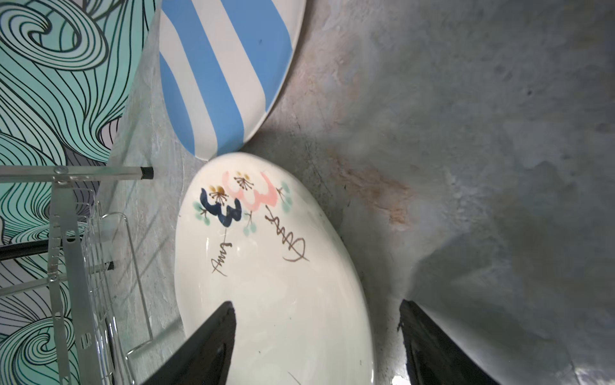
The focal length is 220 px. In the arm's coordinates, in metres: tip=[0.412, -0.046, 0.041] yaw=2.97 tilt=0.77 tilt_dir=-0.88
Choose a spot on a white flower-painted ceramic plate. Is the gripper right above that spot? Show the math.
White flower-painted ceramic plate: at (261, 254)
Going straight down, the gripper lands at: (336, 295)
Gap right in the image ≈ -0.067 m
Gap up in the image ≈ 0.007 m
Image right, in the arm's axes = (cos(yaw), sin(yaw)) = (cos(2.97), sin(2.97)) = (-0.985, 0.171)
Image up, in the arm's axes = (-sin(yaw), cos(yaw)) = (-0.171, -0.985)
Move = gap right × image right + gap up × image up = -0.067 × (-0.985, 0.171) + 0.007 × (-0.171, -0.985) = (0.065, -0.018) m
Goal = tip + move = (0.412, -0.046) + (0.065, -0.018) = (0.477, -0.064) m
Distance to move = √(0.065² + (-0.018)²) = 0.067 m
Lined up (within 0.02 m)? 0.067 ≥ 0.02, so no
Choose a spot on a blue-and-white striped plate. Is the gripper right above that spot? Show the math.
Blue-and-white striped plate: at (227, 42)
Going straight down, the gripper lands at: (336, 295)
Gap right in the image ≈ -0.102 m
Gap up in the image ≈ 0.161 m
Image right, in the arm's axes = (cos(yaw), sin(yaw)) = (cos(2.97), sin(2.97)) = (-0.985, 0.171)
Image up, in the arm's axes = (-sin(yaw), cos(yaw)) = (-0.171, -0.985)
Move = gap right × image right + gap up × image up = -0.102 × (-0.985, 0.171) + 0.161 × (-0.171, -0.985) = (0.073, -0.176) m
Goal = tip + move = (0.412, -0.046) + (0.073, -0.176) = (0.485, -0.222) m
Distance to move = √(0.073² + (-0.176)²) = 0.191 m
Lined up (within 0.02 m)? 0.191 ≥ 0.02, so no
